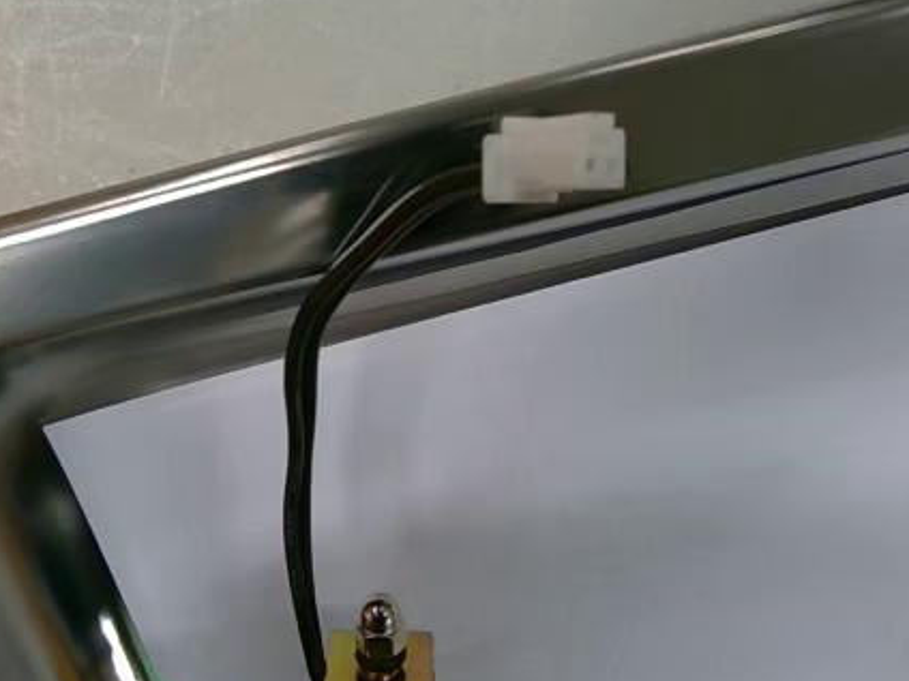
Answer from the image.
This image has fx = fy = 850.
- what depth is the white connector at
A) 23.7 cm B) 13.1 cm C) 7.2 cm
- C)
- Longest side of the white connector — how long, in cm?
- 1.2 cm
